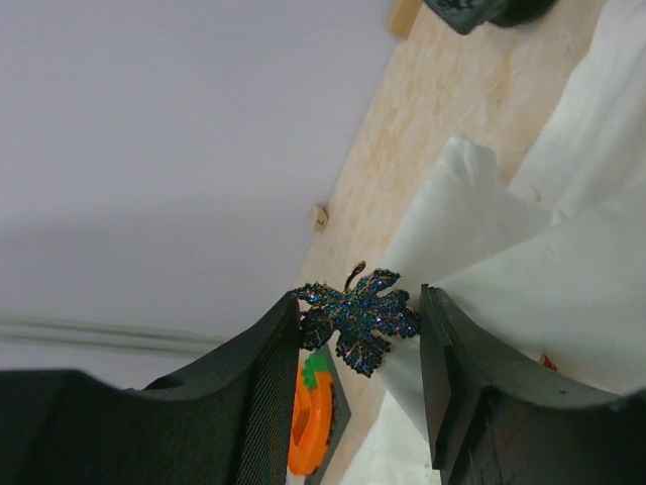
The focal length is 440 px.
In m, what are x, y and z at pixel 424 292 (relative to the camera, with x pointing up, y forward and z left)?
(-0.016, 0.141, -0.033)

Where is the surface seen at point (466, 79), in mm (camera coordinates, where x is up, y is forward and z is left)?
(147, 380, -129)

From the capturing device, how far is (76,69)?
0.53 m

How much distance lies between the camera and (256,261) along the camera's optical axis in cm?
73.1

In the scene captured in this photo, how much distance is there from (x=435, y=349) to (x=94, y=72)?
55.9 centimetres

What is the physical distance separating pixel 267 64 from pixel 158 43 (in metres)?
0.12

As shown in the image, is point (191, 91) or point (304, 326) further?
point (191, 91)

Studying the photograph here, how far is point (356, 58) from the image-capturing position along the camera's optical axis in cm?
56.1

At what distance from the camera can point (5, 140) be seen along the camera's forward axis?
0.57 metres

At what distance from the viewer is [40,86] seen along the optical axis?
53.5 cm

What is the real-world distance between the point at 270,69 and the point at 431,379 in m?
0.51

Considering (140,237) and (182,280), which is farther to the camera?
(182,280)

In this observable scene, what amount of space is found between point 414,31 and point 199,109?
28.5 centimetres

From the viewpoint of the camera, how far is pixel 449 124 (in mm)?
392

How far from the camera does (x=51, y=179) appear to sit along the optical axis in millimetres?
603

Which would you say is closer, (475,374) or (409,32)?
(475,374)

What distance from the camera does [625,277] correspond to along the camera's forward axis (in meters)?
0.14

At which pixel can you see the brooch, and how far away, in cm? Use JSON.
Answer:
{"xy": [360, 315], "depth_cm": 13.5}
